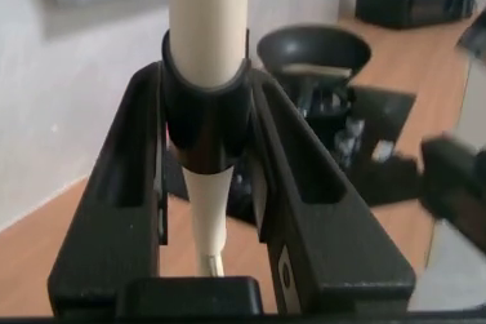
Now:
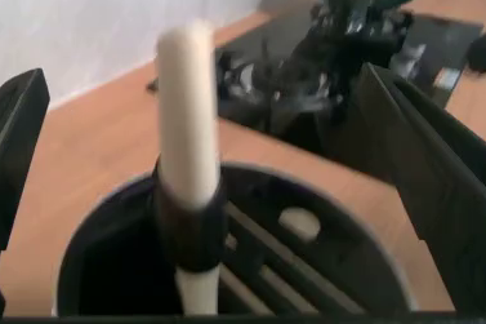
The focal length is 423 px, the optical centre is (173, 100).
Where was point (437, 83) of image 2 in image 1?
[374, 157]
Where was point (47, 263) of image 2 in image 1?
out of view
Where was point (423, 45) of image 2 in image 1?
[362, 121]
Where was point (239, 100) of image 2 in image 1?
hidden
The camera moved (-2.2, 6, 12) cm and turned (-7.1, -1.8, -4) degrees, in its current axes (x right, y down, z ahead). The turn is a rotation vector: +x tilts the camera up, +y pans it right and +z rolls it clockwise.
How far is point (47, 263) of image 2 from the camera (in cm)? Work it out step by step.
In image 1: out of view, so can't triangulate
Depth ≈ 42.1 cm
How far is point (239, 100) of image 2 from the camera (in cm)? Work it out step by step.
In image 1: hidden, so can't triangulate
Depth ≈ 63.0 cm
